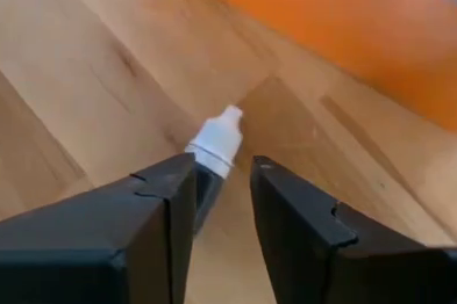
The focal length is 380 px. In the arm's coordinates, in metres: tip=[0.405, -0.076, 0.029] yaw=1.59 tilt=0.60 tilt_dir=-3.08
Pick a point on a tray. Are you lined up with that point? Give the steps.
Tray: at (336, 1)
Spot straight below the gripper: (224, 172)
Offset right in the picture ≈ 0.033 m
Offset up in the picture ≈ 0.050 m
Picture right, in the arm's axes = (cos(yaw), sin(yaw)) = (cos(1.59), sin(1.59)) = (-0.019, 1.000)
Picture up, in the arm's axes = (-sin(yaw), cos(yaw)) = (-1.000, -0.019)
Move = offset right * picture right + offset up * picture up = 0.033 * (-0.019, 1.000) + 0.050 * (-1.000, -0.019) = (-0.051, 0.032) m
Goal = tip + move = (0.405, -0.076) + (-0.051, 0.032) = (0.354, -0.044) m
Length of the move = sqrt((-0.051)^2 + 0.032^2) = 0.060 m
Lined up (within 0.02 m)? 0.060 >= 0.02, so no
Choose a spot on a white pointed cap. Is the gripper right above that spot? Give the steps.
White pointed cap: at (220, 132)
Spot straight below the gripper: (224, 172)
Offset right in the picture ≈ -0.002 m
Offset up in the picture ≈ 0.014 m
Picture right, in the arm's axes = (cos(yaw), sin(yaw)) = (cos(1.59), sin(1.59)) = (-0.019, 1.000)
Picture up, in the arm's axes = (-sin(yaw), cos(yaw)) = (-1.000, -0.019)
Move = offset right * picture right + offset up * picture up = -0.002 * (-0.019, 1.000) + 0.014 * (-1.000, -0.019) = (-0.014, -0.002) m
Goal = tip + move = (0.405, -0.076) + (-0.014, -0.002) = (0.391, -0.078) m
Length of the move = sqrt((-0.014)^2 + (-0.002)^2) = 0.014 m
Lined up (within 0.02 m)? 0.014 < 0.02, so yes
